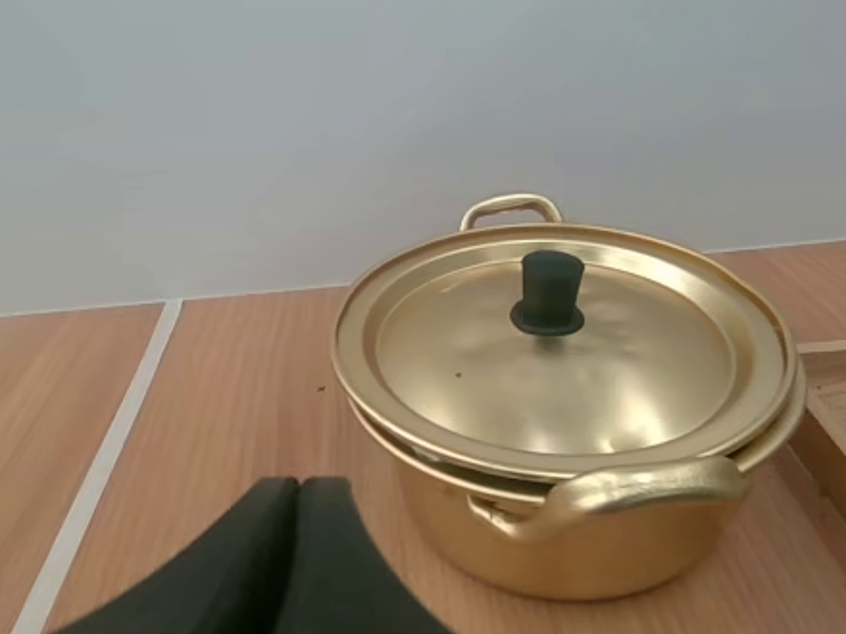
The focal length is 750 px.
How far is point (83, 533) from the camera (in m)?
0.319
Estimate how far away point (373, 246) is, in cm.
48.9
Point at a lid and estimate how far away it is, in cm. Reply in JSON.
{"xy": [550, 352], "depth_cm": 26.6}
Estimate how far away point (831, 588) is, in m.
0.261
